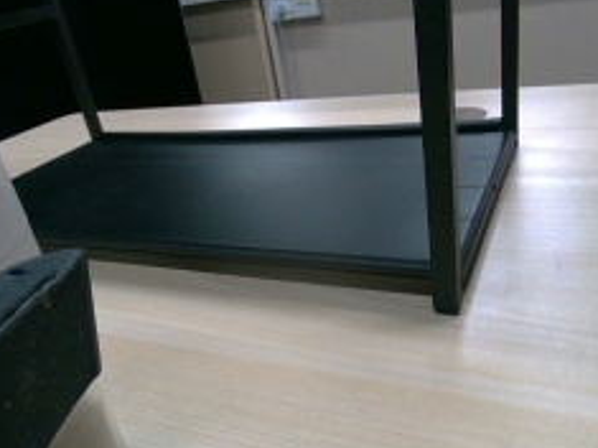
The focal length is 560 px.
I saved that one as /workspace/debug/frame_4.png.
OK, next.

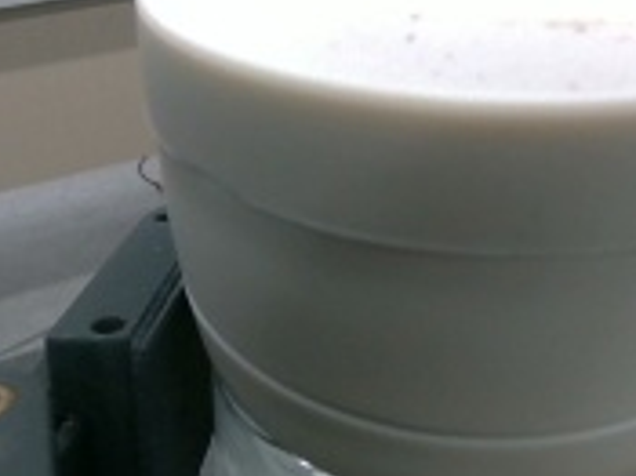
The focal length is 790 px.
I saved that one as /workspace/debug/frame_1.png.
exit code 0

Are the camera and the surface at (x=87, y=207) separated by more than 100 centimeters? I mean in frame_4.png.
No
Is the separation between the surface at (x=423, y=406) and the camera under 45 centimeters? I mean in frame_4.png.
Yes
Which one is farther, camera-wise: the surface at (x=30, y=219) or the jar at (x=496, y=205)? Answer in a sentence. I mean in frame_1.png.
It would be the surface at (x=30, y=219).
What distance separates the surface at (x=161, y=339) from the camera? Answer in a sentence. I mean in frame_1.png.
Its depth is about 7.8 centimeters.
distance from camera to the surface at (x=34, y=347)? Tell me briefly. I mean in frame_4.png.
7.5 centimeters, roughly.
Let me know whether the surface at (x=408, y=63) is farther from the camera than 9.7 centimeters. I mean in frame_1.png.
No
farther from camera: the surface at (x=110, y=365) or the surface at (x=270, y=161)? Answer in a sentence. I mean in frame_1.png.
That's the surface at (x=110, y=365).
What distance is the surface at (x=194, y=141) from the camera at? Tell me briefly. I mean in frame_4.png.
Looks like 67.4 centimeters.
